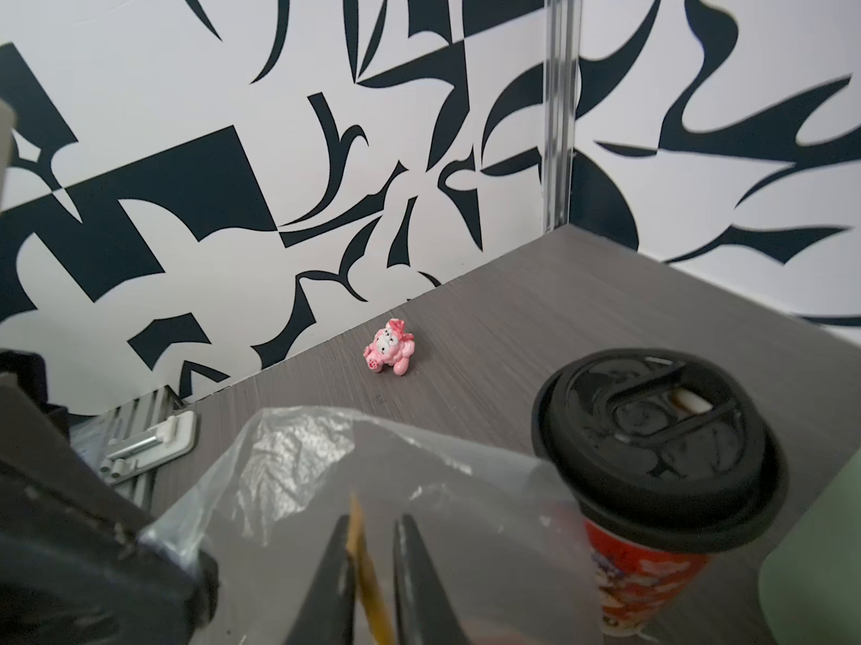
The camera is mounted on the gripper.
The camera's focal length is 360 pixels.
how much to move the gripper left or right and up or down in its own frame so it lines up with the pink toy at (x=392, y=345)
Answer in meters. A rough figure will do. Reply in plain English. To center the pink toy at (x=392, y=345) on the tool axis, the gripper moves 0.01 metres to the right and 0.14 metres down.
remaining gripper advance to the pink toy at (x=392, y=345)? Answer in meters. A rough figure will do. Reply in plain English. The forward distance from the fingertips along the tool axis to the pink toy at (x=392, y=345) is 0.33 metres.
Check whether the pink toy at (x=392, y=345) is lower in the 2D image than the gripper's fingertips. No.
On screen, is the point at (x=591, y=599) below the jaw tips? Yes.
